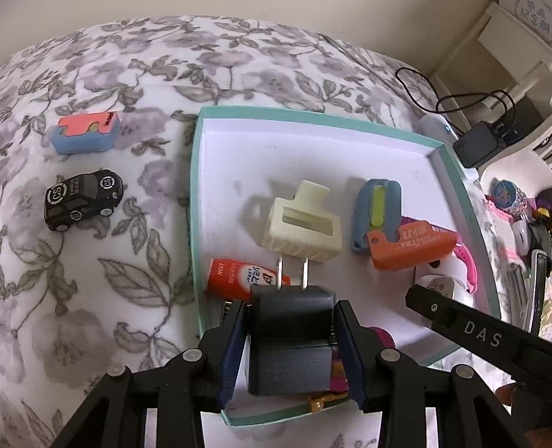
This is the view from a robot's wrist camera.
Q1. Is the point at x=101, y=199 further back in the scene than the point at x=384, y=218?
A) No
B) Yes
A1. A) No

Q2. How far does the point at x=125, y=260 lie from the point of view of this shot?
A) 297mm
B) 163mm
A2. B) 163mm

Q3. Depth estimate for the point at x=195, y=352, please.
A) 75mm
B) 19mm
C) 48mm
D) 30mm
A3. A) 75mm

